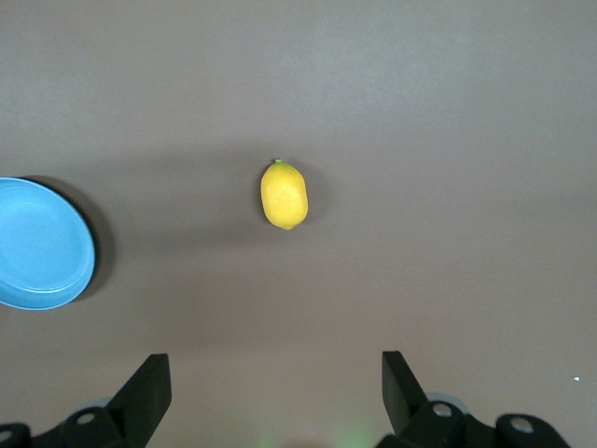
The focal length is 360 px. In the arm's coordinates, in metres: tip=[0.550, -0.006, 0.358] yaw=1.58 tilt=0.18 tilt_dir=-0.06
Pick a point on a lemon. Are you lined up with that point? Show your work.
Lemon: pixel (284, 201)
Where the gripper would land: (292, 202)
Offset right in the picture ≈ -0.009 m
Offset up in the picture ≈ 0.002 m
Picture right, in the arm's axes = (cos(yaw), sin(yaw)) = (cos(1.58), sin(1.58)) = (-0.009, 1.000)
Picture up, in the arm's axes = (-sin(yaw), cos(yaw)) = (-1.000, -0.009)
Move = offset right · picture right + offset up · picture up = -0.009 · (-0.009, 1.000) + 0.002 · (-1.000, -0.009) = (-0.002, -0.009) m
Target = tip + move = (0.550, -0.006) + (-0.002, -0.009) = (0.548, -0.015) m
Length of the move = √((-0.002)² + (-0.009)²) = 0.009 m
Lined up (within 0.02 m)? 0.009 < 0.02, so yes
